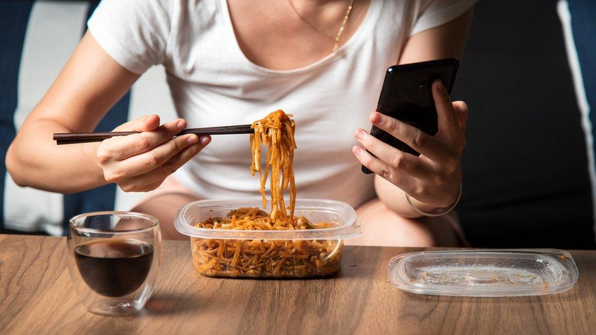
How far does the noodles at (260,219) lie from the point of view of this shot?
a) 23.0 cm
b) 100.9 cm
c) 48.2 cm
b)
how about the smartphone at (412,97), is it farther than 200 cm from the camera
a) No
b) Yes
a)
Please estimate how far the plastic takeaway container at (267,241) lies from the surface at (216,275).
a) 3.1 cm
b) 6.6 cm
b)
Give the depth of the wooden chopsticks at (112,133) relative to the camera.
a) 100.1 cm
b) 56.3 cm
a)
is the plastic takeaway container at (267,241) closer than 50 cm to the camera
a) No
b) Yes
a)
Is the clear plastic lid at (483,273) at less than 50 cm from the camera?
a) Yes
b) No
b)
